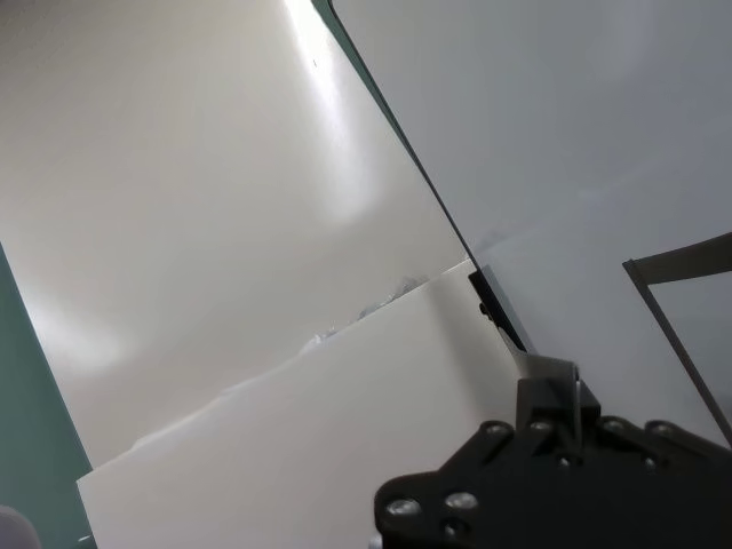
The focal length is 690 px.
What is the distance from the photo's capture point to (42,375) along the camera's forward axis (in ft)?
4.939

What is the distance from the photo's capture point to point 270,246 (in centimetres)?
142.7

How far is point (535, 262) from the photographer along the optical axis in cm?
63.9

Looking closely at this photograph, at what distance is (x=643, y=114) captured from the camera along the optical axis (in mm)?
319

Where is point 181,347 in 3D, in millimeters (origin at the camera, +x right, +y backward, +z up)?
(-393, -1402, -127)

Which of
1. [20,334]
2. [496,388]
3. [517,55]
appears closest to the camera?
[517,55]

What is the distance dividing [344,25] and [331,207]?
1.718 ft

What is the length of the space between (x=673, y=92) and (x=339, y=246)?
1134 millimetres

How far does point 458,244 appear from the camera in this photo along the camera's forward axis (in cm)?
137.4

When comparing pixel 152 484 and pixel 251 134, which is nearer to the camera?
pixel 152 484

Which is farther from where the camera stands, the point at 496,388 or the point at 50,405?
the point at 50,405

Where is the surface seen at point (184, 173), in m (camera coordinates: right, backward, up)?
(-0.414, -1.507, 0.240)

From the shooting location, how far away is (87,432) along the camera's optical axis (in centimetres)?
138.7

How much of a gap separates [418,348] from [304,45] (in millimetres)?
778

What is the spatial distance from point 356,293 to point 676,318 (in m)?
0.998

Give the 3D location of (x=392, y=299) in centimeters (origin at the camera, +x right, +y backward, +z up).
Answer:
(2.9, -119.7, -2.6)

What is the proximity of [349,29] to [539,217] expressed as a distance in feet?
1.616

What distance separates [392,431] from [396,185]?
20.74 inches

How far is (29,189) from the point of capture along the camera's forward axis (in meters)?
1.564

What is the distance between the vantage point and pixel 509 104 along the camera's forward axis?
0.487 metres

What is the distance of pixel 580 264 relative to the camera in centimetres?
51.5

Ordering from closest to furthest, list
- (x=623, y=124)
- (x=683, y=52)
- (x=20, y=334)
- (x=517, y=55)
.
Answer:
(x=683, y=52) → (x=623, y=124) → (x=517, y=55) → (x=20, y=334)

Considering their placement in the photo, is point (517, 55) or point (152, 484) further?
point (152, 484)
